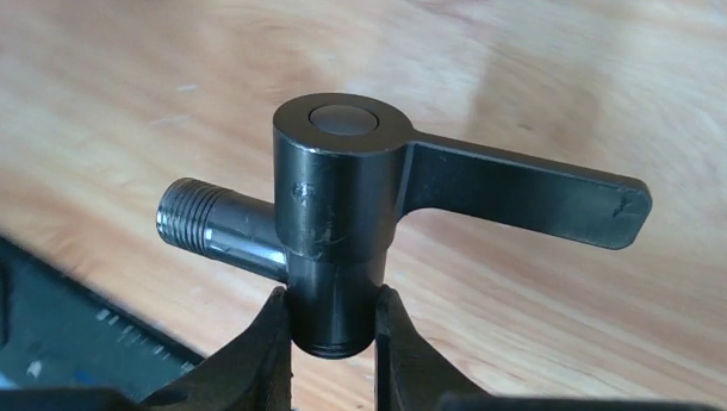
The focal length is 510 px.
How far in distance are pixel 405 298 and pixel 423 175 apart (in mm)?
107

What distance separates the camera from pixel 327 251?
0.368ft

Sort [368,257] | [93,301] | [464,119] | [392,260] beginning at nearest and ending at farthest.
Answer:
[368,257], [464,119], [392,260], [93,301]

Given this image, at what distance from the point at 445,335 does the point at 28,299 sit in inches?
11.35

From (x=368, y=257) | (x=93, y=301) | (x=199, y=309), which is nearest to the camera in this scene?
(x=368, y=257)

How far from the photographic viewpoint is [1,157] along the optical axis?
1.001ft

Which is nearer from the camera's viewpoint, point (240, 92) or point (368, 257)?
point (368, 257)

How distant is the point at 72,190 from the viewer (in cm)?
28.6

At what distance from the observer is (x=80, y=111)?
0.869 ft

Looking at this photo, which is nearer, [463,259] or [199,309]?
[463,259]

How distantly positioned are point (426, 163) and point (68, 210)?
0.26 metres

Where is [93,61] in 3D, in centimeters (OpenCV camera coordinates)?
(-13.1, -7.0, 25.0)

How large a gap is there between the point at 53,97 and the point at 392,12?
0.20m

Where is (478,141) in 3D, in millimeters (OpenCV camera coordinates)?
(40, -22, 182)

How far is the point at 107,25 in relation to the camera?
24.0cm

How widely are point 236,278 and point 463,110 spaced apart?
138mm

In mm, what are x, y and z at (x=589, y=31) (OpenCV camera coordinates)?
(69, -53, 158)

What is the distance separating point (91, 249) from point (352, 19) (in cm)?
20.8

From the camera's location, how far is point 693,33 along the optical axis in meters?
0.15

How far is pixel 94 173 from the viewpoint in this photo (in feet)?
0.90

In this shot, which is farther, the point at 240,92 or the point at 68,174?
the point at 68,174

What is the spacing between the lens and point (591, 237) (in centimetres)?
11.4

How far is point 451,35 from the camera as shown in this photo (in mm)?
176
